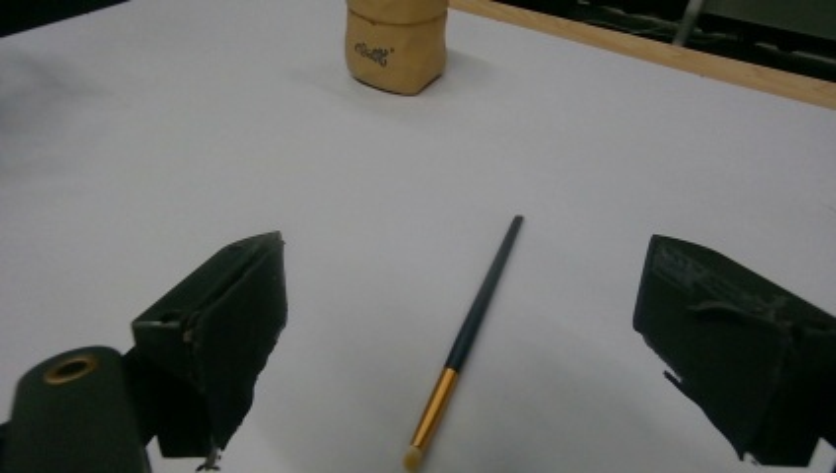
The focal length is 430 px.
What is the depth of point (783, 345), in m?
0.060
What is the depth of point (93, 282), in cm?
23.1
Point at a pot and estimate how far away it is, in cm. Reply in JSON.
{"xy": [395, 46], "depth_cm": 32.0}
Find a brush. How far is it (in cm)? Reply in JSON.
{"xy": [466, 341], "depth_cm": 19.8}
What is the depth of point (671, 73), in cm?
36.6
